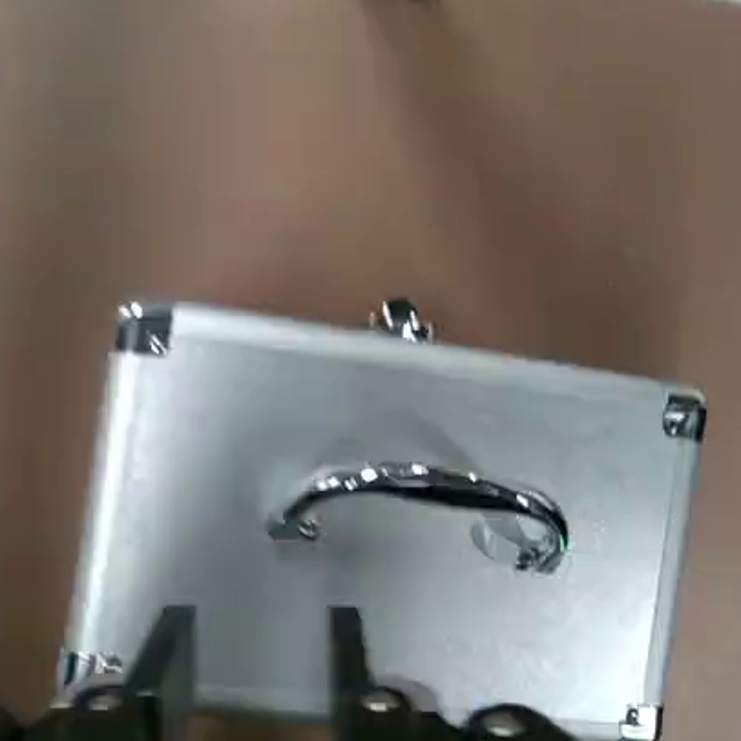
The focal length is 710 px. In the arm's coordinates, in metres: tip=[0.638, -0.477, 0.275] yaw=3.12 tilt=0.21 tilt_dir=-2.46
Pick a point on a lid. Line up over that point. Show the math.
Lid: at (391, 513)
Where the gripper would land: (235, 548)
Offset right in the image ≈ 0.061 m
Offset up in the image ≈ 0.012 m
Image right, in the arm's axes = (cos(yaw), sin(yaw)) = (cos(3.12), sin(3.12)) = (-1.000, 0.022)
Image up, in the arm's axes = (-sin(yaw), cos(yaw)) = (-0.022, -1.000)
Move = offset right × image right + offset up × image up = 0.061 × (-1.000, 0.022) + 0.012 × (-0.022, -1.000) = (-0.061, -0.011) m
Goal = tip + move = (0.638, -0.477) + (-0.061, -0.011) = (0.577, -0.488) m
Distance to move = √((-0.061)² + (-0.011)²) = 0.062 m
Already lined up (within 0.02 m)? 0.062 ≥ 0.02, so no
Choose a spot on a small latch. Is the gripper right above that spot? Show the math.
Small latch: at (398, 316)
Where the gripper would land: (235, 548)
Offset right in the image ≈ 0.081 m
Offset up in the image ≈ 0.099 m
Image right, in the arm's axes = (cos(yaw), sin(yaw)) = (cos(3.12), sin(3.12)) = (-1.000, 0.022)
Image up, in the arm's axes = (-sin(yaw), cos(yaw)) = (-0.022, -1.000)
Move = offset right × image right + offset up × image up = 0.081 × (-1.000, 0.022) + 0.099 × (-0.022, -1.000) = (-0.083, -0.097) m
Goal = tip + move = (0.638, -0.477) + (-0.083, -0.097) = (0.555, -0.574) m
Distance to move = √((-0.083)² + (-0.097)²) = 0.128 m
Lined up (within 0.02 m)? 0.128 ≥ 0.02, so no
